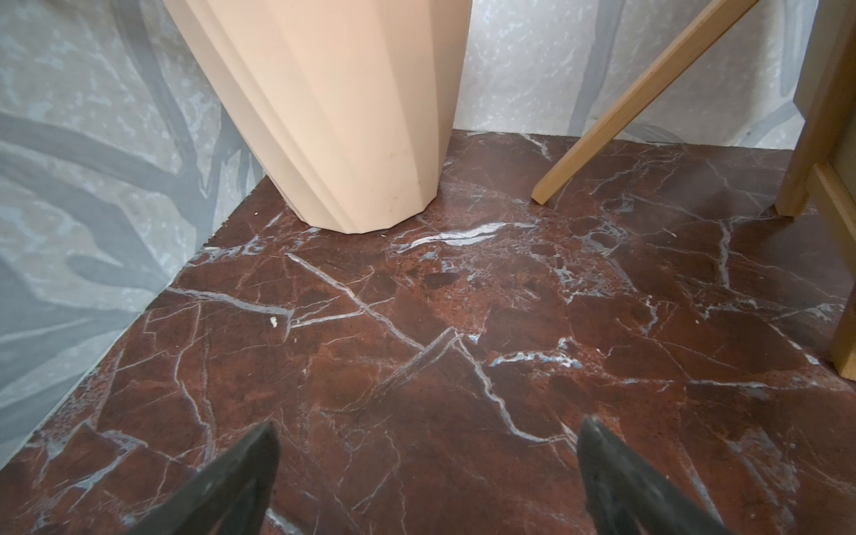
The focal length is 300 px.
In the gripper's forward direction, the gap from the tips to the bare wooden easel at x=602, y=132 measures 18.5 centimeters.
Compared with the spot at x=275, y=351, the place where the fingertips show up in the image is lower.
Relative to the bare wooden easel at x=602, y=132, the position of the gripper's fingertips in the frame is lower.
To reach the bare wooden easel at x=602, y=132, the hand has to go right.
